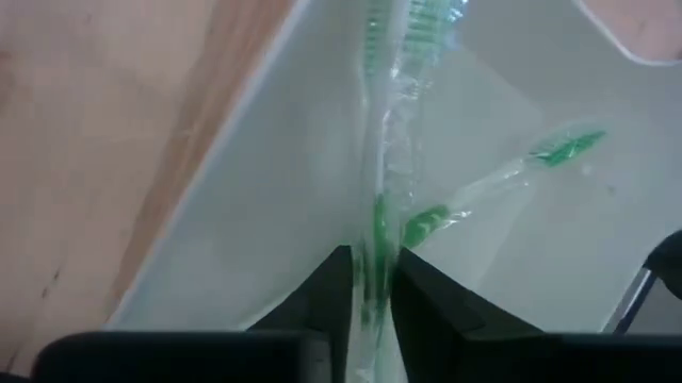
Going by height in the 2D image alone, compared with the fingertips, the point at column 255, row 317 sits lower.
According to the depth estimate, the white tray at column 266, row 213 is 14 cm from the camera.
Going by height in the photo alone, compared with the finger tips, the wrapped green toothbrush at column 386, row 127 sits higher.
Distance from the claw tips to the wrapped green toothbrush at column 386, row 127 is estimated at 6 cm.
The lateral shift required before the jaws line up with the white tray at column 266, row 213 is 4 cm to the left.
